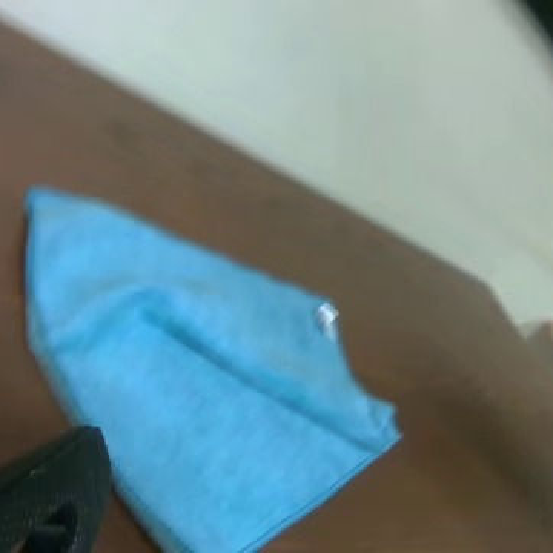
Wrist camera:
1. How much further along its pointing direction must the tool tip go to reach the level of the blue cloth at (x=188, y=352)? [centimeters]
Around 21.8 centimeters
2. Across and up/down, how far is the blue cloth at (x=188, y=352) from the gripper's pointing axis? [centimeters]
Left 10.1 centimeters, then down 12.7 centimeters
